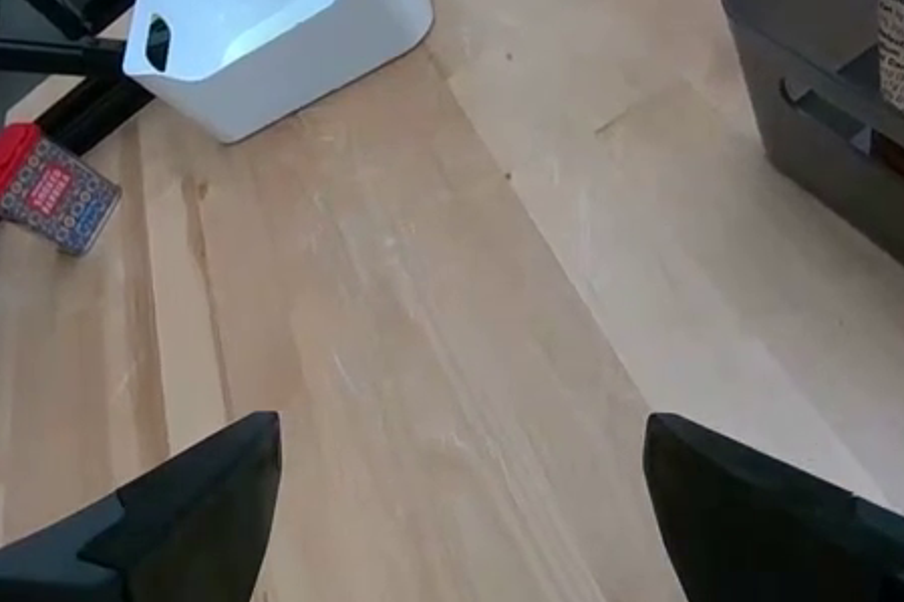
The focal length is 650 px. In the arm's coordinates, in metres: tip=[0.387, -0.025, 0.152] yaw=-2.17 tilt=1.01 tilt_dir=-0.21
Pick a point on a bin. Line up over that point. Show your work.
Bin: pixel (882, 152)
Spot straight below the gripper: (663, 577)
Gap right in the picture: about 0.096 m
Gap up in the picture: about 0.104 m
Picture right, in the arm's axes = (cos(yaw), sin(yaw)) = (cos(-2.17), sin(-2.17)) = (-0.564, -0.826)
Picture up, in the arm's axes = (-sin(yaw), cos(yaw)) = (0.826, -0.564)
Move = gap right * picture right + gap up * picture up = 0.096 * (-0.564, -0.826) + 0.104 * (0.826, -0.564) = (0.032, -0.138) m
New position = tip + move = (0.387, -0.025) + (0.032, -0.138) = (0.419, -0.163) m
Distance to move = sqrt(0.032^2 + (-0.138)^2) = 0.142 m
Lined up to begin with (within 0.02 m)? 0.142 >= 0.02, so no
